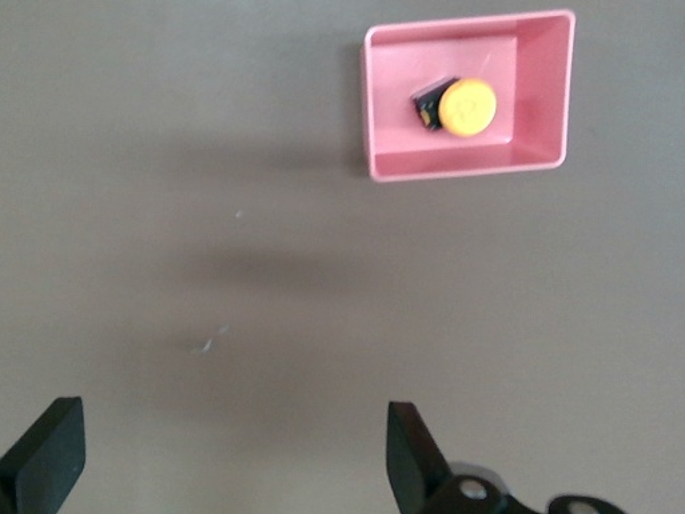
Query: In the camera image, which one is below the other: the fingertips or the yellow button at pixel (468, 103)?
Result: the fingertips
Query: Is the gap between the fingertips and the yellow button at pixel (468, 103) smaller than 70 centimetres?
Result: yes
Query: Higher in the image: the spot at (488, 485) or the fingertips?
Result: the fingertips
